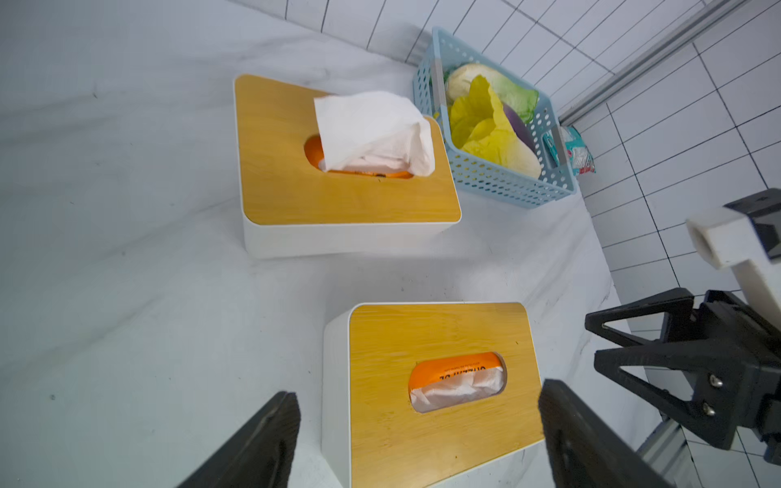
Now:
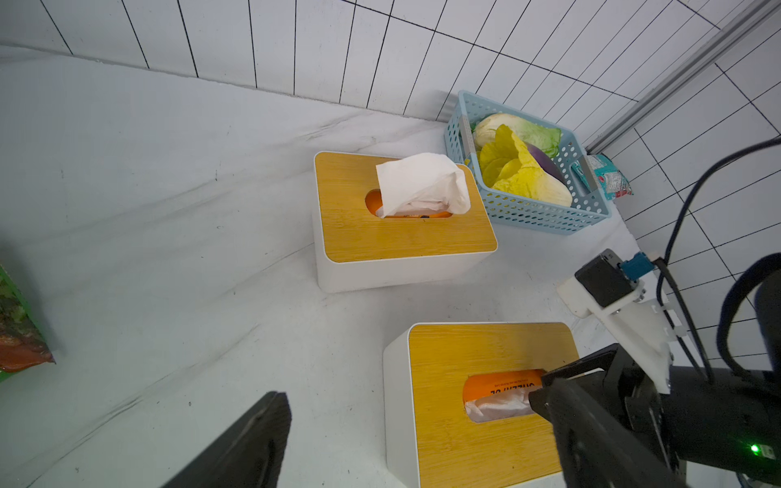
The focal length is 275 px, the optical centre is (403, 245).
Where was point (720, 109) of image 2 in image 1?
[688, 93]
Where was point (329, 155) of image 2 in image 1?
[257, 80]
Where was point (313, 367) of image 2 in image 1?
[236, 346]
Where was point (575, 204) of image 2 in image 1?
[542, 176]
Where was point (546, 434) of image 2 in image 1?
[493, 418]
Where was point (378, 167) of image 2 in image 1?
[317, 103]
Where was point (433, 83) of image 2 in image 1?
[404, 13]
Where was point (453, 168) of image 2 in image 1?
[417, 117]
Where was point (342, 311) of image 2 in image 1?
[276, 281]
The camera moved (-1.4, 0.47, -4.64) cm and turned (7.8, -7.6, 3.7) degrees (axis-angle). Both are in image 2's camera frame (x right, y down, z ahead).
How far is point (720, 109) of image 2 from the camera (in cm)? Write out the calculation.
Same point in image 1: (688, 93)
Lens distortion: small, but non-square pixels can throw off triangulation
Depth ≈ 57.3 cm
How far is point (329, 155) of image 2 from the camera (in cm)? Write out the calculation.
Same point in image 1: (257, 80)
Lens distortion: small, but non-square pixels can throw off triangulation
Depth ≈ 29.9 cm
